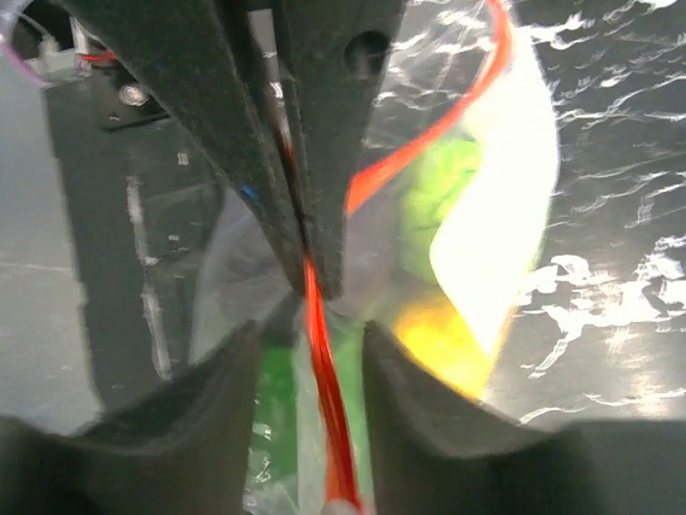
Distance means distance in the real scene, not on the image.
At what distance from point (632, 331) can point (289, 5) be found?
0.371m

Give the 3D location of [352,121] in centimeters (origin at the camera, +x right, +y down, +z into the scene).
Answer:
(0.2, -2.6, 10.1)

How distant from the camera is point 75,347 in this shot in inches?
14.85

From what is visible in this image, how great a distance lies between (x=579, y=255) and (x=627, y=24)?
7.57 inches

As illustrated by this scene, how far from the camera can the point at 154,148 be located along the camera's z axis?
41.1 cm

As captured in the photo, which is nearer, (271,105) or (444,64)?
(271,105)

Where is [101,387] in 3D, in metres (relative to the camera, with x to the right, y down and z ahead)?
(-0.176, 0.095, 0.371)

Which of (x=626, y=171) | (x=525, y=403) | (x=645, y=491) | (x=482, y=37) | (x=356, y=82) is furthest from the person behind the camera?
(x=482, y=37)

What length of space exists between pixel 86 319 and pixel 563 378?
0.347 metres

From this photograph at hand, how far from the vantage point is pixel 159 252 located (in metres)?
0.392

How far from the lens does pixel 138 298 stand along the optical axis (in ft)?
1.260

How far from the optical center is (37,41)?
0.434m

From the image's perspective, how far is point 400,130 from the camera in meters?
0.407

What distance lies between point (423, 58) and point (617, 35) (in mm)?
152

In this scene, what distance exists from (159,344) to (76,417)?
0.261ft

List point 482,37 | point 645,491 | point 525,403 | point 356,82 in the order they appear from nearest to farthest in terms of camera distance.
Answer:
point 645,491
point 356,82
point 525,403
point 482,37

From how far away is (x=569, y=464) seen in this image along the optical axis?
36 mm

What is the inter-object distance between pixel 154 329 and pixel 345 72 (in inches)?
13.04

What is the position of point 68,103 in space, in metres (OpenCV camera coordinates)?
(-0.228, -0.128, 0.421)

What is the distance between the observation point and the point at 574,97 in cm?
40.8

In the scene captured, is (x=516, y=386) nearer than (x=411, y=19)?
Yes

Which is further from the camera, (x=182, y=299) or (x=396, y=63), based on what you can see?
(x=396, y=63)

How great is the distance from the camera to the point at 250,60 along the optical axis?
91 mm
